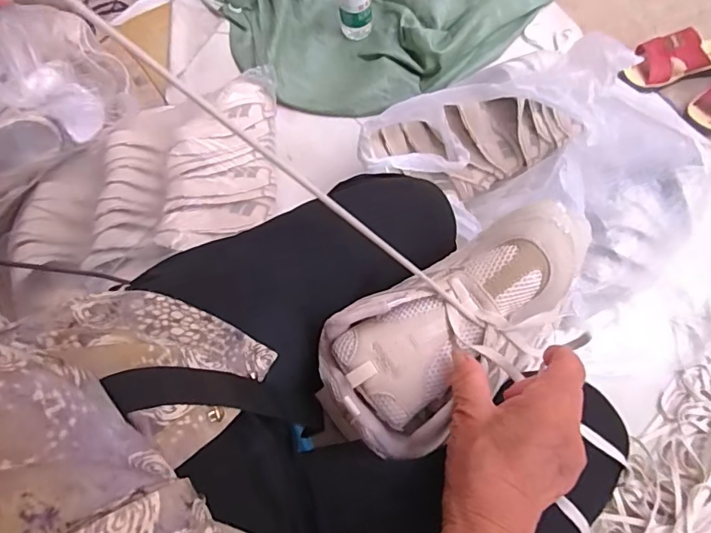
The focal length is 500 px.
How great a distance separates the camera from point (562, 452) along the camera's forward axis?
277mm

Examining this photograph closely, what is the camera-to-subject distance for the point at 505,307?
0.370 meters

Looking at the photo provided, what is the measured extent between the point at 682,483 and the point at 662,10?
0.910 meters

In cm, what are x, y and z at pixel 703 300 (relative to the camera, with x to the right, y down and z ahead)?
(55.0, 5.3, 79.5)

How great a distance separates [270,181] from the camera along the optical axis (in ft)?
2.616

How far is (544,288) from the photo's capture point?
36.8 centimetres

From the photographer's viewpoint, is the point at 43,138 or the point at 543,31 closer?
the point at 43,138

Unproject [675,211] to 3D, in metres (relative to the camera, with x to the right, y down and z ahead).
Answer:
(0.419, -0.073, 0.659)

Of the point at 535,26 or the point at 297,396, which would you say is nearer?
the point at 297,396

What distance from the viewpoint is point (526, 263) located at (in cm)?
35.7

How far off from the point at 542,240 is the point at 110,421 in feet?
0.976

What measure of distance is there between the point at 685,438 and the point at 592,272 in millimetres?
316

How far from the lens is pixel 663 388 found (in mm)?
765

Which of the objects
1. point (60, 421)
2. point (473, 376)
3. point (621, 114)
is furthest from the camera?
point (621, 114)

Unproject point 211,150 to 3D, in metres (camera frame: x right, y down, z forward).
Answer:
(-0.220, -0.176, 0.756)

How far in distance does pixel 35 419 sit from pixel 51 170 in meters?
0.699

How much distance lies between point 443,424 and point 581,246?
263 millimetres

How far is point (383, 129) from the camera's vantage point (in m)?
0.741

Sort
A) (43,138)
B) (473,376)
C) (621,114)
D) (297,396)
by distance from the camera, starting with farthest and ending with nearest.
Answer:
(43,138) > (621,114) > (297,396) > (473,376)

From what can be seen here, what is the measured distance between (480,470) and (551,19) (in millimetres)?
1018

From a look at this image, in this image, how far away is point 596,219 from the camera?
659mm

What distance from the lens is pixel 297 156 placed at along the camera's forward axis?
90.9 centimetres

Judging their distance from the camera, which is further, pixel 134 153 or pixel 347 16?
pixel 347 16
